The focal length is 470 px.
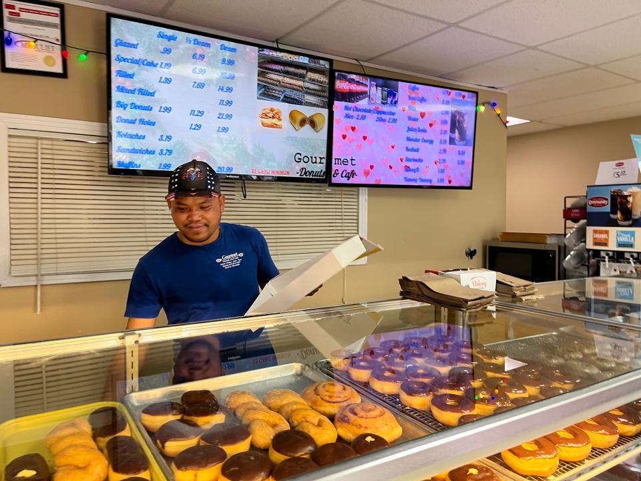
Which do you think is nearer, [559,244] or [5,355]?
[5,355]

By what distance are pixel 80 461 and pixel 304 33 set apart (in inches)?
111

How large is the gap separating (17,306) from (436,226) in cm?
313

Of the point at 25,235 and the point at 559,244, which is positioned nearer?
the point at 25,235

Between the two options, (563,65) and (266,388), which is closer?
(266,388)

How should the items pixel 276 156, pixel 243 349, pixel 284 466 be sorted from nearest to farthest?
pixel 284 466, pixel 243 349, pixel 276 156

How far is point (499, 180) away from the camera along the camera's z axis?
14.9 ft

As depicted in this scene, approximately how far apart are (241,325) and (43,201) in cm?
178

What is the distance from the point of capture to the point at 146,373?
3.45ft

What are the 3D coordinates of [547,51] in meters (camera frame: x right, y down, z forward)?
(1.60, -1.33, 3.35)

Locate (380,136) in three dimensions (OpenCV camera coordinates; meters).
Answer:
(0.44, -0.76, 3.49)

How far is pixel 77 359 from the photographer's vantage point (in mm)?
1060

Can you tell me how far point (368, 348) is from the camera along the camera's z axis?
130cm

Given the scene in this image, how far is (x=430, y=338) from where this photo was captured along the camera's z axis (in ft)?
4.45

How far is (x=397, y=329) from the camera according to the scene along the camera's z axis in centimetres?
143

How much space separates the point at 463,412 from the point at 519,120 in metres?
5.69

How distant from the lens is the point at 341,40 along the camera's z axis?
3143 millimetres

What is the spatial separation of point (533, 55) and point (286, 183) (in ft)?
6.58

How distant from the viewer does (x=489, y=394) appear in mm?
1004

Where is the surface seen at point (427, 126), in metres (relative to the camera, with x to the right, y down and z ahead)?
(0.83, -0.88, 3.69)

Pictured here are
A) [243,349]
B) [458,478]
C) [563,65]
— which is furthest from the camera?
[563,65]

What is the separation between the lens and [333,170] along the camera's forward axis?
131 inches

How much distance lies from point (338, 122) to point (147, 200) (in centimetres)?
138
